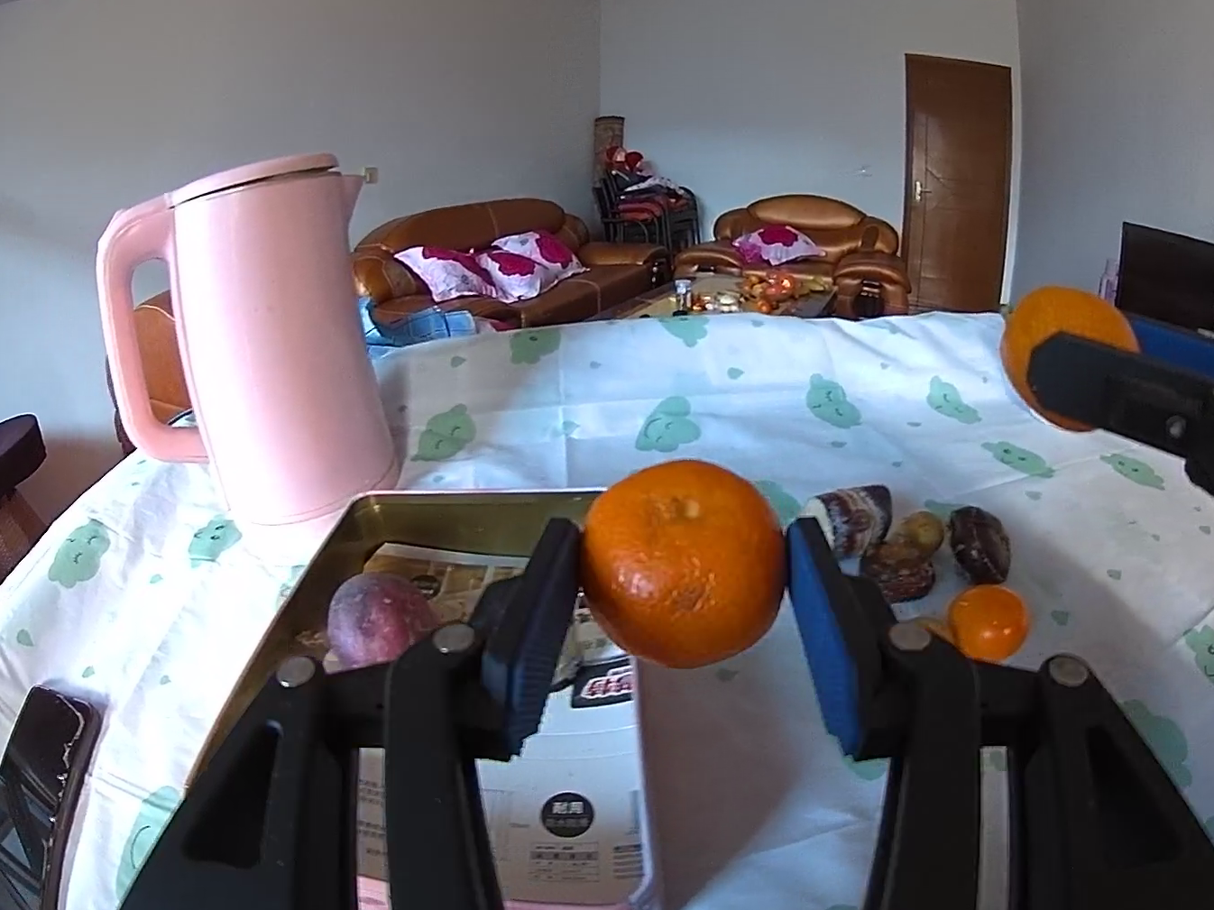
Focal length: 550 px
Treating the image as a 2D array with row 0 at the bottom, is the purple fruit @ column 380, row 616 in a higher-numbered row than the tall pink kettle?
no
Knock the orange @ column 680, row 574 into the tall pink kettle: which way does the tall pink kettle go on camera, left or right?
left
To avoid crossing, the arm entering from the image's right edge should take which object, the purple fruit @ column 380, row 616 or the orange @ column 680, row 574?
the orange
If the gripper ignored the item closer to the image's top edge, which of the tall pink kettle or the purple fruit @ column 380, row 616 would it pick?
the purple fruit
Suppose a person claims the tall pink kettle is farther from the lens than the orange @ column 680, row 574. Is that person wrong or right?
right
Panning which way, right or left, would bring the tall pink kettle through the centre of the view before it exits?
left
